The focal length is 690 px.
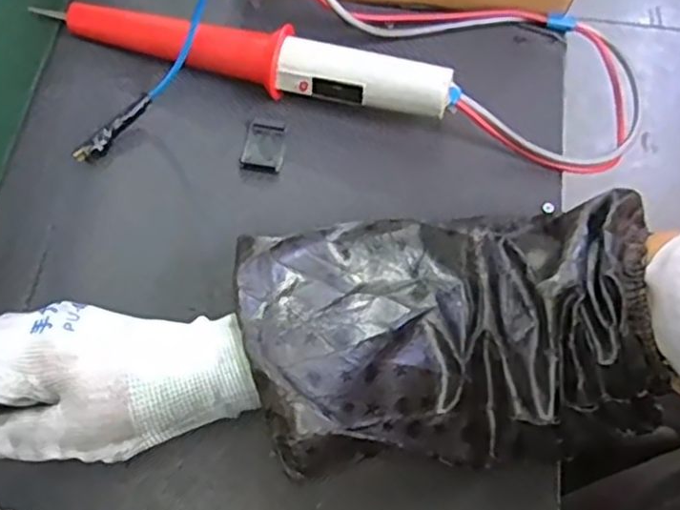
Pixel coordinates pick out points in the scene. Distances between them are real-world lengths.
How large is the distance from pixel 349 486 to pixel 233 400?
83mm

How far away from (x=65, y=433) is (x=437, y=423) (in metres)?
0.173

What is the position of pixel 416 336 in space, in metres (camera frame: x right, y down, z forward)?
(0.035, 0.039, 0.325)

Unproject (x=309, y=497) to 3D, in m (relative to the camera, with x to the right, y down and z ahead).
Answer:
(-0.016, 0.124, 0.342)

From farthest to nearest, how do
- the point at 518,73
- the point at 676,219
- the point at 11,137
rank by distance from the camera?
the point at 676,219
the point at 518,73
the point at 11,137

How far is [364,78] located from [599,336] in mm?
202

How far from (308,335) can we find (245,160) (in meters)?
0.156

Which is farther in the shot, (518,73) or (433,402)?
(518,73)

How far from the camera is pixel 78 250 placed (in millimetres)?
393

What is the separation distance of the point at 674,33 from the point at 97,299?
1.473 metres

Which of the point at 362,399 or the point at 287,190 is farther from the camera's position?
the point at 287,190

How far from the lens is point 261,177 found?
16.80 inches

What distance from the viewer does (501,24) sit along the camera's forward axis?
1.625 feet

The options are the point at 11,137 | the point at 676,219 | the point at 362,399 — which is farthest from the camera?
the point at 676,219

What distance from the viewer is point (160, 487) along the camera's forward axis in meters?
0.339

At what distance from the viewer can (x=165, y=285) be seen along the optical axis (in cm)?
38.5

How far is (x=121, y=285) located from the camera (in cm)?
38.3

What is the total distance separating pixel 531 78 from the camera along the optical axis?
0.501 m

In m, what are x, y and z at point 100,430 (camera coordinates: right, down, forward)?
(-0.105, 0.077, 0.289)

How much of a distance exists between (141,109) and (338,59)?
0.413 feet

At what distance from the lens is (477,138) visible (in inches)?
17.99

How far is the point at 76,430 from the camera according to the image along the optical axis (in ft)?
0.949

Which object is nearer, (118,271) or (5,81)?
(118,271)
